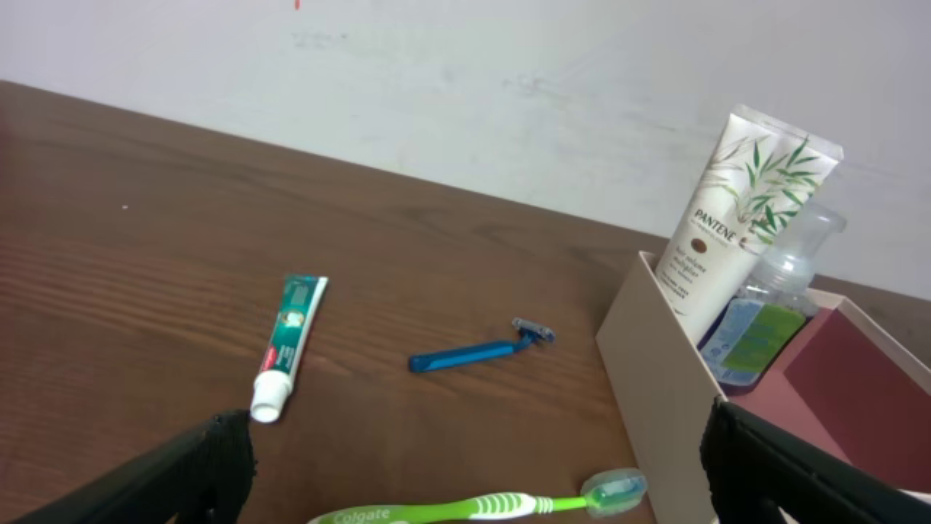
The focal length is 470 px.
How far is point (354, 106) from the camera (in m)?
0.564
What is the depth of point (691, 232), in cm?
31.3
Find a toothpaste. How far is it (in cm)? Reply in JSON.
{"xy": [306, 286], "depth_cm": 35.5}
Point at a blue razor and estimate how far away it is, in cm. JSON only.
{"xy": [454, 357], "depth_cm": 34.0}
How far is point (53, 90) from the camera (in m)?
0.561
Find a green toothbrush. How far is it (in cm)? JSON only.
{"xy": [616, 488], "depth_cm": 26.7}
